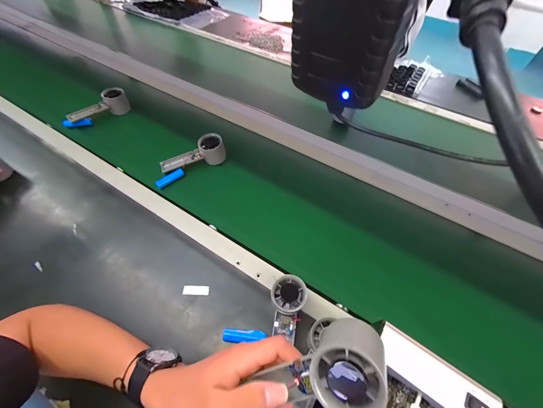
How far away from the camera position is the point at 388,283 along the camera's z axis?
772 millimetres

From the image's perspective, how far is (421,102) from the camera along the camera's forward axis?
803 millimetres

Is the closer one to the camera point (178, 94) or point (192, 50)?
point (178, 94)

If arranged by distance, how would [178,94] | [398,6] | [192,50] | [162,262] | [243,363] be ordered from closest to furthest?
1. [398,6]
2. [243,363]
3. [162,262]
4. [178,94]
5. [192,50]

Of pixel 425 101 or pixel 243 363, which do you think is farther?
pixel 425 101

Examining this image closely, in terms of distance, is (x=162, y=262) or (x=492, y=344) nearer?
(x=162, y=262)

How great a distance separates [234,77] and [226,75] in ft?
0.201

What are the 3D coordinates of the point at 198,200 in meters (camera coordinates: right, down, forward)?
(-0.188, -0.009, 0.643)

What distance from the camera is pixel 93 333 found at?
0.332 meters

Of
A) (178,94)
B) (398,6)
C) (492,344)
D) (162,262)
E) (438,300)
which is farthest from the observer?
(178,94)

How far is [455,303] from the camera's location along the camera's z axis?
0.650 metres

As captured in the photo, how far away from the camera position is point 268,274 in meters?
0.465

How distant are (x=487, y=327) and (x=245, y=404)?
2.152 feet

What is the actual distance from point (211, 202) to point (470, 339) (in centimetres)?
72.9

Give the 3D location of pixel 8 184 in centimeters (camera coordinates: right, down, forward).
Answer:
(-61.1, -4.5, 57.6)

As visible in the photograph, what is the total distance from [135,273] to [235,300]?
7.57 inches

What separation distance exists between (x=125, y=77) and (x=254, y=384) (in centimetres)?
101.1

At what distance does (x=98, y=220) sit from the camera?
1.816 ft

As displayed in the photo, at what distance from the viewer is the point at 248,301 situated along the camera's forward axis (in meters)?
0.428

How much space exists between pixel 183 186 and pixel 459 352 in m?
0.793

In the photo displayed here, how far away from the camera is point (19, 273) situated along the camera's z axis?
491 millimetres

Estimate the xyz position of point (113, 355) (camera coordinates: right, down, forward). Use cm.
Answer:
(-21.5, 20.6, 33.7)

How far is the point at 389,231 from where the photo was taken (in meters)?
0.762
